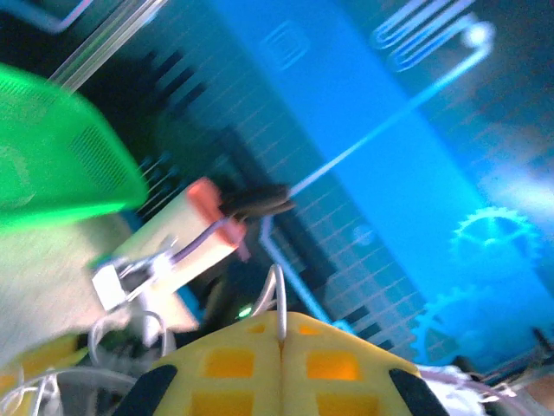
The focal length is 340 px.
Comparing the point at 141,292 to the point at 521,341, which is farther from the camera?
the point at 521,341

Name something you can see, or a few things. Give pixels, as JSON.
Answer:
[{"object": "whitish cable", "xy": [274, 287]}]

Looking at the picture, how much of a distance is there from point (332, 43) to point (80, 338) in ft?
2.039

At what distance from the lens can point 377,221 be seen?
0.665m

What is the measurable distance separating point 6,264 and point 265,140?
468mm

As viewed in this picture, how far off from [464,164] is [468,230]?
126 mm

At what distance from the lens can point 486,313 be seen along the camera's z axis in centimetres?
64.5

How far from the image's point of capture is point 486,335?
2.131ft

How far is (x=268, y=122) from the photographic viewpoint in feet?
2.251

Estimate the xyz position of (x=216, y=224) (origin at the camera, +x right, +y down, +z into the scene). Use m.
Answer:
(-0.099, 0.027, 0.557)

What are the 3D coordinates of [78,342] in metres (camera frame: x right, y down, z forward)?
(-0.161, 0.109, 0.270)

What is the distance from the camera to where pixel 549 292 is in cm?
61.9

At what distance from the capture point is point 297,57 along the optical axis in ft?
2.166

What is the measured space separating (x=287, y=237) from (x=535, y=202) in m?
0.463

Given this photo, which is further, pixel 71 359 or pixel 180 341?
pixel 180 341

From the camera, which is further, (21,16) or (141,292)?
(21,16)

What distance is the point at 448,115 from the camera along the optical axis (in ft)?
2.026

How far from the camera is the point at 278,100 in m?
0.677
